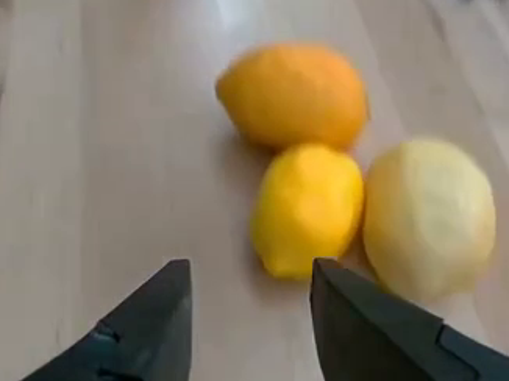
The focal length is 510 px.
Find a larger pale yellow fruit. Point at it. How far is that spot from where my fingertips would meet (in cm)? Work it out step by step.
Where the fingertips would meet: at (247, 284), depth ≈ 10.9 cm
Larger pale yellow fruit: at (430, 202), depth ≈ 21.2 cm
Forward = object depth - fingertip depth = 21.2 - 10.9 = 10.3 cm
Right of the fingertips ≈ 8.7 cm
Down from the fingertips ≈ -1.7 cm
Distance = √(forward² + right² + down²) = √(10.3² + 8.7² + (-1.7)²) = 13.6 cm
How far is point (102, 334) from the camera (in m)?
0.071
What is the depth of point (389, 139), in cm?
28.9
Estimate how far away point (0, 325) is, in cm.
23.8
